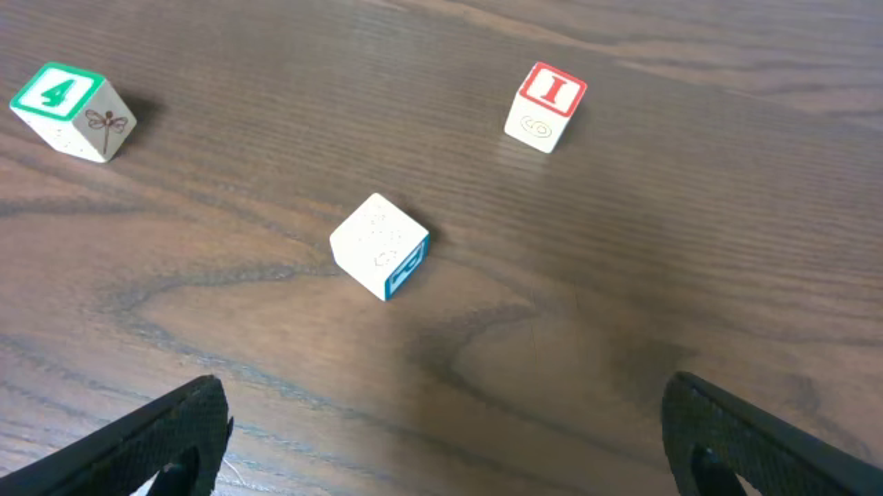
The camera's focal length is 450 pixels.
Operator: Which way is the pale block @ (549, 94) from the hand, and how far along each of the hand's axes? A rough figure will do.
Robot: Right 2 inches, up 2 inches, forward 7 inches.
